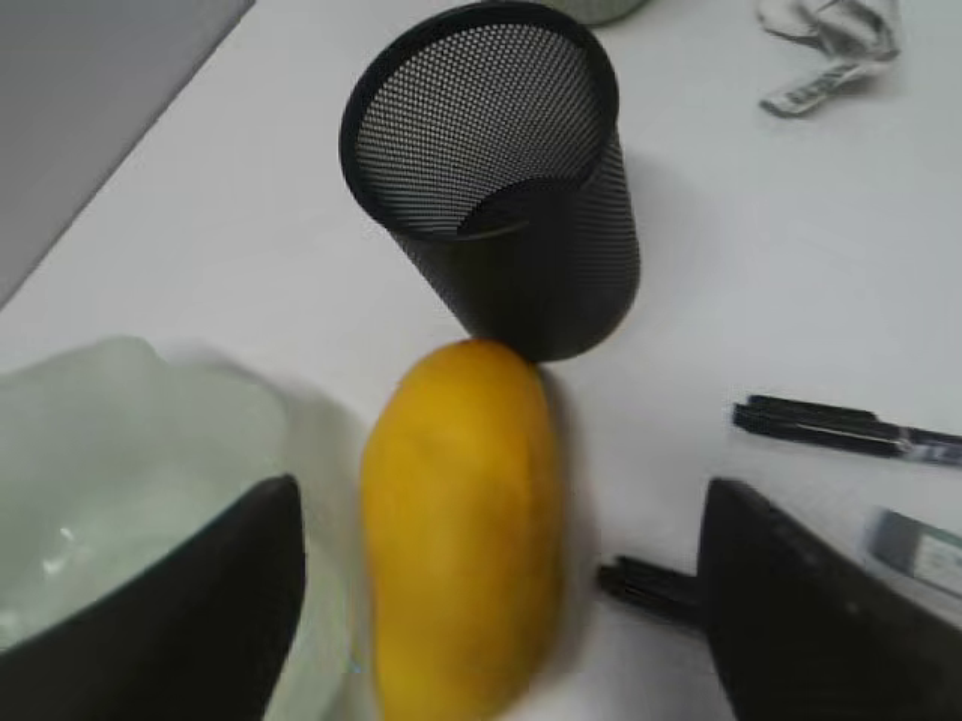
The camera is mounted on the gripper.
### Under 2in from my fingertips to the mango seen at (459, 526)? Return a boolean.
false

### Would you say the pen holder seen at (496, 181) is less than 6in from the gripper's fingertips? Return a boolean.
false

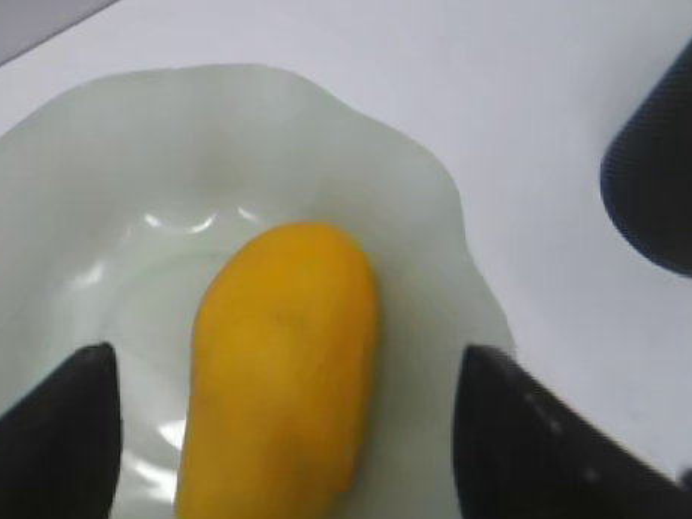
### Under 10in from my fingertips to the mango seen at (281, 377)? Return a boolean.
true

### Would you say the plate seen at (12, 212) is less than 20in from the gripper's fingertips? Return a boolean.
true

